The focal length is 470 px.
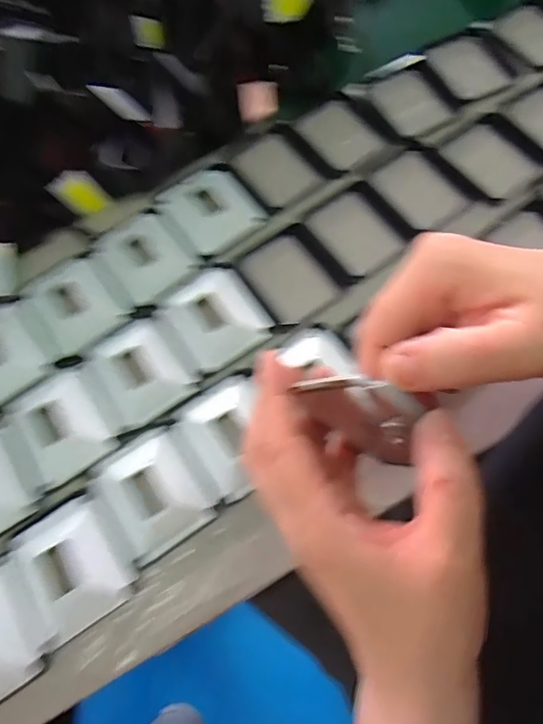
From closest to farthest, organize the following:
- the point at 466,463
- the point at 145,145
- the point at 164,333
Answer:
1. the point at 466,463
2. the point at 164,333
3. the point at 145,145

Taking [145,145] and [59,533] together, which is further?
[145,145]

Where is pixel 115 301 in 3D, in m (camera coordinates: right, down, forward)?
(-0.124, -0.048, 0.371)

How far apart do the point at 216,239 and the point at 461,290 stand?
25.6 cm

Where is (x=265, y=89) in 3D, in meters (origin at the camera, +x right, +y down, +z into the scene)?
(-0.005, -0.258, 0.442)

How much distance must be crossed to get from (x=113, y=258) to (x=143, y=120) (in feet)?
0.41

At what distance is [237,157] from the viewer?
1.408ft

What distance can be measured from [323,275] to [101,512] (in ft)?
0.80

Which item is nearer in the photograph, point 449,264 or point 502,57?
point 449,264

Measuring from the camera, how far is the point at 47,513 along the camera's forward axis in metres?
0.32

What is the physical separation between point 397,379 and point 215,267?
0.24 m

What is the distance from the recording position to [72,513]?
31.5cm

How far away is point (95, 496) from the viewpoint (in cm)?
32.2

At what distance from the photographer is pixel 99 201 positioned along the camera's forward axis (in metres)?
0.41

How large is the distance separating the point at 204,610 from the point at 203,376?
0.16 metres

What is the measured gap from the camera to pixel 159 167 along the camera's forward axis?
1.362 ft

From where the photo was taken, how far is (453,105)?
1.435 ft

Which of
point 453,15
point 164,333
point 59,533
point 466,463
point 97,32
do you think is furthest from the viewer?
point 453,15

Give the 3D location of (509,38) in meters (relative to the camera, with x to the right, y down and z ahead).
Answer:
(0.239, -0.326, 0.470)

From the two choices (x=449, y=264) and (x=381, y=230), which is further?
(x=381, y=230)

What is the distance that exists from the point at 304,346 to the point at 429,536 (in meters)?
0.20

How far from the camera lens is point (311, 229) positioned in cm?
39.3

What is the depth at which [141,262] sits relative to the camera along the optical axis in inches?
14.85
